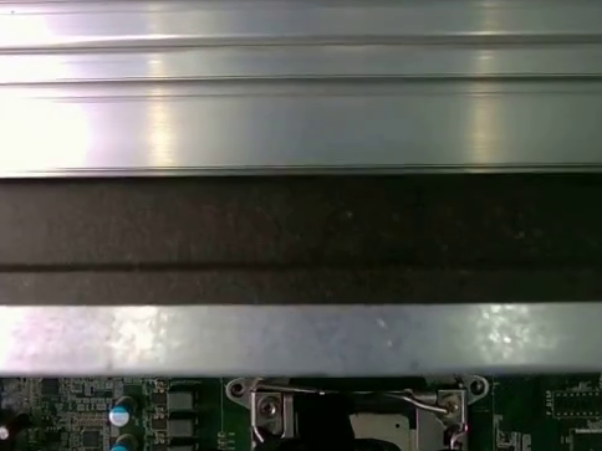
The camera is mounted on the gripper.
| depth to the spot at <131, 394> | 195 millimetres. |
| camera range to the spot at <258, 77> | 218 millimetres. |
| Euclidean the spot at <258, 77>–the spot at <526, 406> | 176 millimetres. |
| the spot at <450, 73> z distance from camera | 218 millimetres. |
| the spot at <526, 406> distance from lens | 199 millimetres. |
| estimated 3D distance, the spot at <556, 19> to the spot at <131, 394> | 241 millimetres. |
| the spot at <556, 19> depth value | 217 millimetres. |
